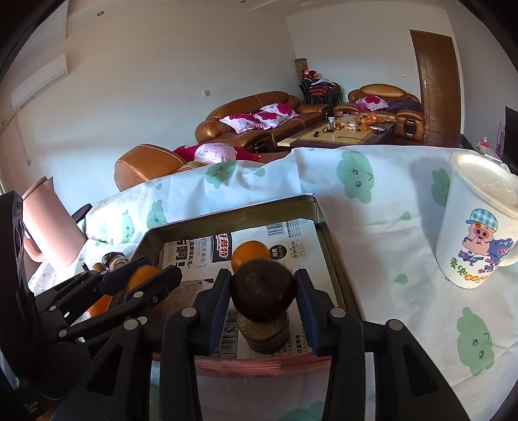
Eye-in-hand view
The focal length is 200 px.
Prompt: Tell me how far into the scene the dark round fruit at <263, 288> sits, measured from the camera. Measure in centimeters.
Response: Roughly 10 cm.

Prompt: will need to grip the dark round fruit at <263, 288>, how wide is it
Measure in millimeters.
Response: I'd say 35 mm.

